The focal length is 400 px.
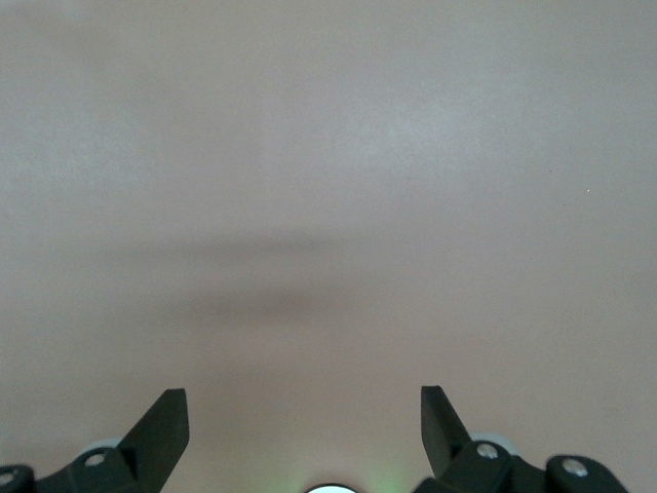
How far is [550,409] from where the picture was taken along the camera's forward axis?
0.677 m

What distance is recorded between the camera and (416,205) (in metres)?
0.624

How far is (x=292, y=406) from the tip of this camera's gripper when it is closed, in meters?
0.583

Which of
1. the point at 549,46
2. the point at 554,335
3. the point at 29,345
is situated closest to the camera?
the point at 549,46

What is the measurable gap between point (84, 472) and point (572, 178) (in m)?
0.685

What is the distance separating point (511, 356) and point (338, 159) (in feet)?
1.429

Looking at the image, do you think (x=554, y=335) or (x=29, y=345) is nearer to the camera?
(x=554, y=335)

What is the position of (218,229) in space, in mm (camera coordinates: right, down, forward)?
(-184, -30, 647)

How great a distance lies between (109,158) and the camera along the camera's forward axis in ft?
2.078

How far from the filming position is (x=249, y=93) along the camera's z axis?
1.984ft

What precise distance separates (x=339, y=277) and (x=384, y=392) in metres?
0.220

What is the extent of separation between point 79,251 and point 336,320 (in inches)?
17.67

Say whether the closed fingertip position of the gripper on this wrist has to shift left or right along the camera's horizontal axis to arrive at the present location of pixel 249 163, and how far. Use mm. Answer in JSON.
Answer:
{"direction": "left", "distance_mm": 117}

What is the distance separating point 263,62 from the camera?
595mm

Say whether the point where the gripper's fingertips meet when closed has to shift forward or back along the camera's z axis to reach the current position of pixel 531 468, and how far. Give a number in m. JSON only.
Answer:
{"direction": "back", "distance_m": 0.059}

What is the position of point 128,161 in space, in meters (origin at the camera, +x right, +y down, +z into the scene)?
(-0.324, -0.138, 0.633)

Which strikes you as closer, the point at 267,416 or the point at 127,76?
the point at 127,76

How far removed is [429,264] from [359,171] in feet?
0.613

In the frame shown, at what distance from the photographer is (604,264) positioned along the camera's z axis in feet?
2.054

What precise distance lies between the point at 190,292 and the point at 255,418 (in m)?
0.255

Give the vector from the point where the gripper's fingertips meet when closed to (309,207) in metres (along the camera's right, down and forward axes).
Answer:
(-0.024, -0.124, 0.470)

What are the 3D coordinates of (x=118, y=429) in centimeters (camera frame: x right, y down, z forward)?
(-39.3, 33.6, 72.8)

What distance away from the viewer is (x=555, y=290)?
0.638m

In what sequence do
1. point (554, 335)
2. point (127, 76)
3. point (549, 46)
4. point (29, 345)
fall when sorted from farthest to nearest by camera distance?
point (29, 345) > point (554, 335) > point (127, 76) > point (549, 46)

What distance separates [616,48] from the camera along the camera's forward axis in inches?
22.33

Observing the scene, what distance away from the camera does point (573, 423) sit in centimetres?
68.0
